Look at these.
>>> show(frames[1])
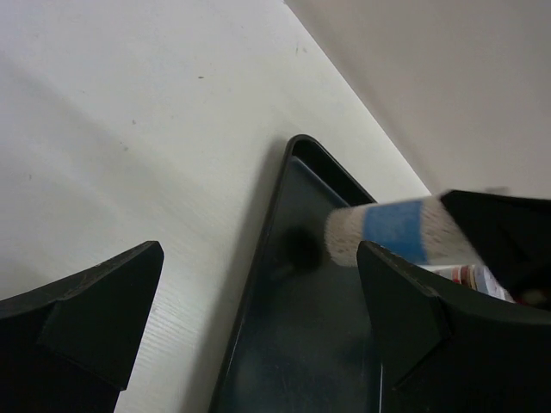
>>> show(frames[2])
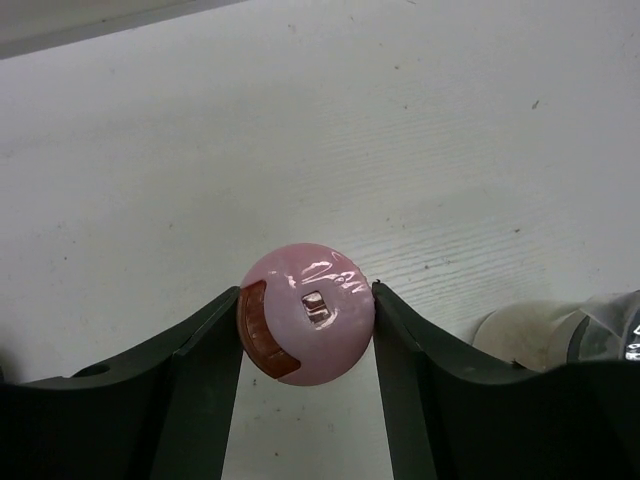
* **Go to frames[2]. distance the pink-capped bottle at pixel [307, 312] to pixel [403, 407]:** 44 mm
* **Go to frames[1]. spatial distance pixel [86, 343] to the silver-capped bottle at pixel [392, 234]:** 232 mm
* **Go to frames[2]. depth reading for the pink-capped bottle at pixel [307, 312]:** 129 mm
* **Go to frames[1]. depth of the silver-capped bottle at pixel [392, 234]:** 269 mm
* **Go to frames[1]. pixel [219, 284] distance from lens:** 258 mm
